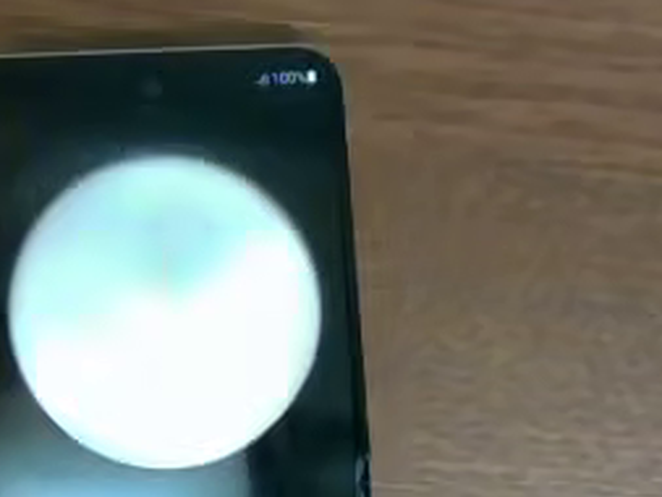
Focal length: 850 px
The range from the camera to the glossy black slab phone near (155, 309) is 155 mm.
Pixel (150, 105) appears at a camera distance of 158 mm.
When pixel (187, 445) and pixel (451, 69) are compared by camera distance, the farther is pixel (451, 69).
The depth of pixel (231, 380) is 157 mm.
Seen from the camera, pixel (215, 372) lies at a depth of 157 mm.
Relative to the camera, pixel (307, 469) sits at a depth of 159 mm.
Measured in 3D, the distance from the glossy black slab phone near (155, 309) to pixel (451, 69) is 78 mm.
